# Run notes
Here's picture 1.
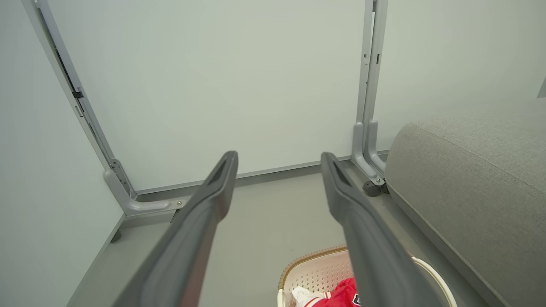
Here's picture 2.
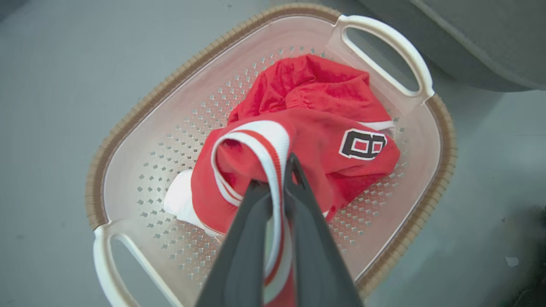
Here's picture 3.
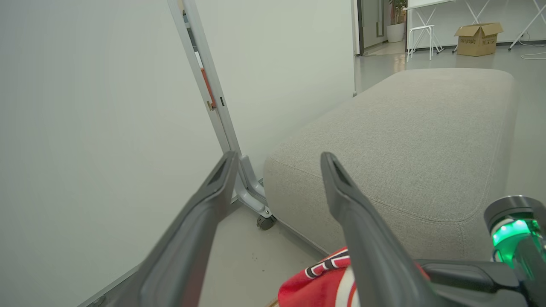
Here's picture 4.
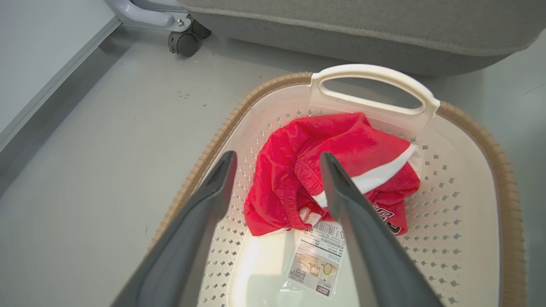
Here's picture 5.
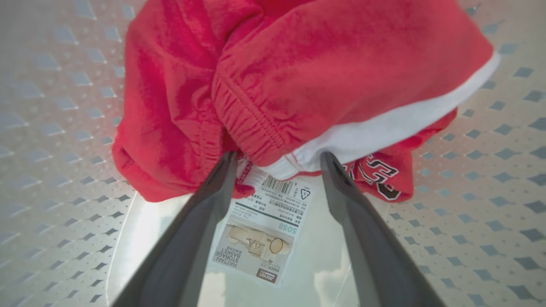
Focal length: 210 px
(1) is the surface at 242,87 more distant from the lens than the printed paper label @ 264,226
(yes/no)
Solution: no
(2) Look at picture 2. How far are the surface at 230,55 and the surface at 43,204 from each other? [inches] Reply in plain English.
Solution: Measured in 3D, the distance from the surface at 230,55 to the surface at 43,204 is 15.4 in.
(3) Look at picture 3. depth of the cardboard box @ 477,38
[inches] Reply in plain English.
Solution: The z-distance from the camera to the cardboard box @ 477,38 is 94.2 in.
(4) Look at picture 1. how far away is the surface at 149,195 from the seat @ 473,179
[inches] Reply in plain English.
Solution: The vector from the seat @ 473,179 to the surface at 149,195 has a length of 41.6 in.
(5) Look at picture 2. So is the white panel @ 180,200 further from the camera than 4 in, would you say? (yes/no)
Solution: yes
